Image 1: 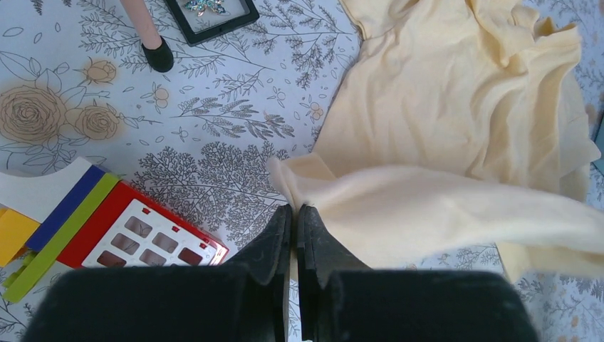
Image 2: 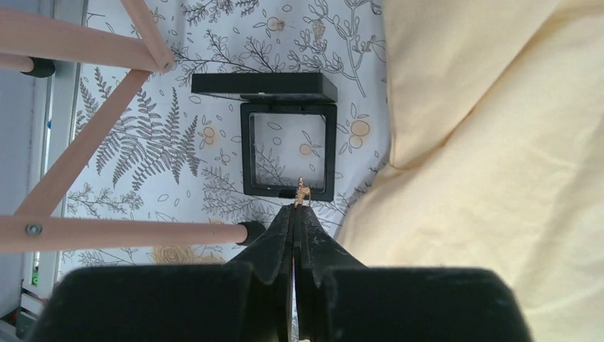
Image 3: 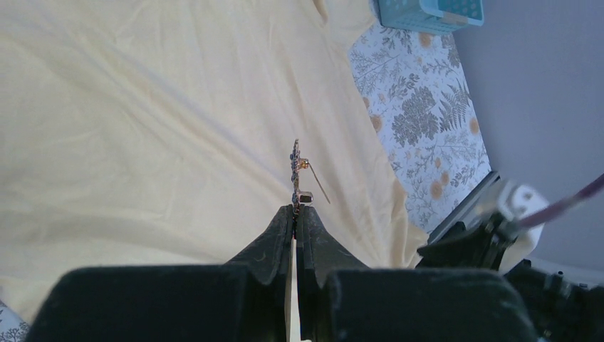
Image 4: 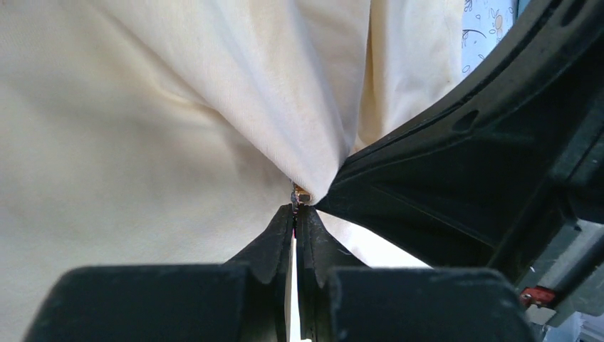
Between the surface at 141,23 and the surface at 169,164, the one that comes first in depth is the surface at 141,23.
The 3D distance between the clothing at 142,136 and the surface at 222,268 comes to 110 mm.
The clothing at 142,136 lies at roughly 124 mm from the camera.
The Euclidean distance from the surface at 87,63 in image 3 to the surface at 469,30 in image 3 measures 711 mm.
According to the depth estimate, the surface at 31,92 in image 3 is 268 mm from the camera.
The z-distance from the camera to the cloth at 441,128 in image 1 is 386 mm.
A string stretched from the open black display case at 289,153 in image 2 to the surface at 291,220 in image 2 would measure 116 mm.
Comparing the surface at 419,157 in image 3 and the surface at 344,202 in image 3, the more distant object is the surface at 419,157 in image 3.
